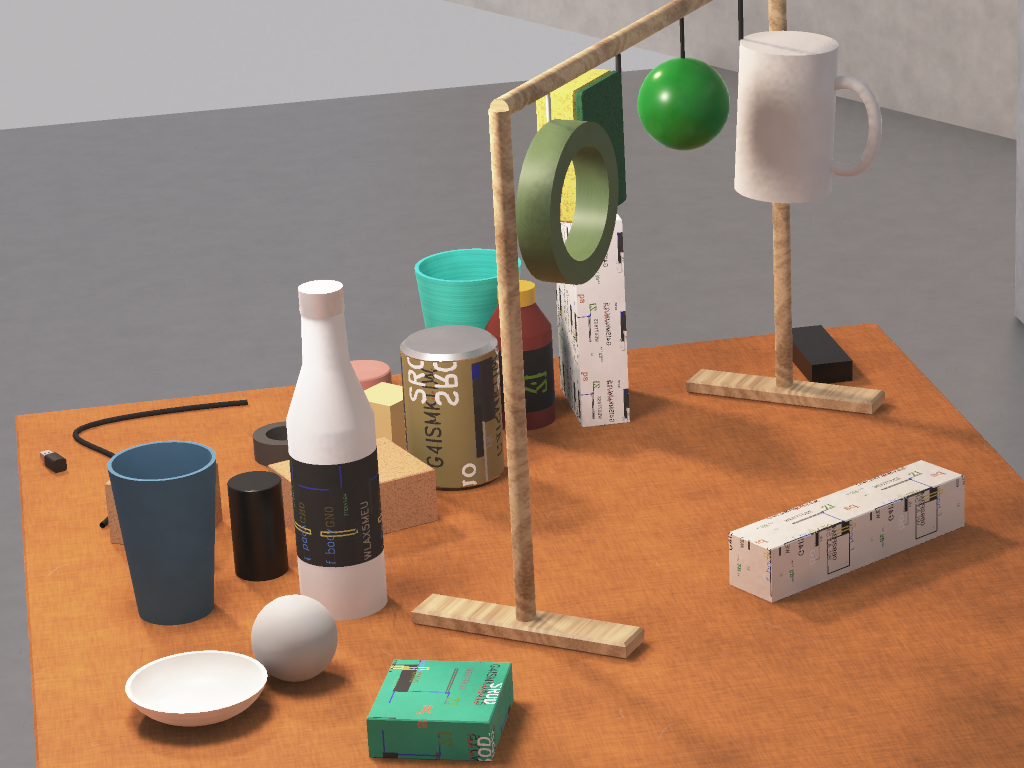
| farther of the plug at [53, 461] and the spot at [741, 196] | The spot at [741, 196]. |
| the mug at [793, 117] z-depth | 2.2 meters. |
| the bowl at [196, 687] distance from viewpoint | 1.9 meters. |
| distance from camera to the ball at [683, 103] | 2.1 meters. |
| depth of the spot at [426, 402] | 2.2 meters. |
